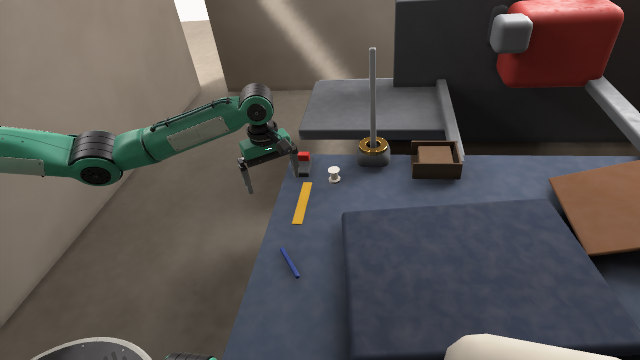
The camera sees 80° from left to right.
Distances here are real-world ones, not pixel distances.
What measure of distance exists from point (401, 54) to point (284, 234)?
121.8 cm

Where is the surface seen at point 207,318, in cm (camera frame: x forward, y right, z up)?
(149.3, -43.8, -53.9)

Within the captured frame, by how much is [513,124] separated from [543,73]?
434 mm

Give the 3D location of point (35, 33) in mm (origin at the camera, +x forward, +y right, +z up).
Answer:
(1677, -1244, 640)

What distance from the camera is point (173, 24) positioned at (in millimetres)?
2750

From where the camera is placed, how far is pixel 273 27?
2722 millimetres

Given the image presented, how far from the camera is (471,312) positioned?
0.929 m

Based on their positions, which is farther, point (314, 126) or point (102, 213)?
point (102, 213)

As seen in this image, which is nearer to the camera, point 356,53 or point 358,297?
point 358,297

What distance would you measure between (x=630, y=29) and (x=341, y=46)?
64.00 inches

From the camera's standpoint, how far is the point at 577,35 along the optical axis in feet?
5.306

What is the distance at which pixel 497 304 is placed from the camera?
93.9cm

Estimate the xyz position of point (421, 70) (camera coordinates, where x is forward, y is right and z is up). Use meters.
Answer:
(2.011, 0.532, 0.574)

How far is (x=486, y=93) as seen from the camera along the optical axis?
2.039 meters

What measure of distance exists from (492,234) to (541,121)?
130.2 centimetres

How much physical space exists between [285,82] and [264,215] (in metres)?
1.411

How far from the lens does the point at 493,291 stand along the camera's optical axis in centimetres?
96.8

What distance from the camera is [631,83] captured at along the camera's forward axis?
190.1 cm

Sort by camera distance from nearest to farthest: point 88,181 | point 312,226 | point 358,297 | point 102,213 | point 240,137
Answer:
1. point 88,181
2. point 358,297
3. point 312,226
4. point 102,213
5. point 240,137

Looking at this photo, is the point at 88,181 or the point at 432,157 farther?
the point at 432,157

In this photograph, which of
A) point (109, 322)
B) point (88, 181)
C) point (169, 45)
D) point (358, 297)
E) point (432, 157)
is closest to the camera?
point (88, 181)

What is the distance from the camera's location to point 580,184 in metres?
1.231

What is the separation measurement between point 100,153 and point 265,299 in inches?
22.09
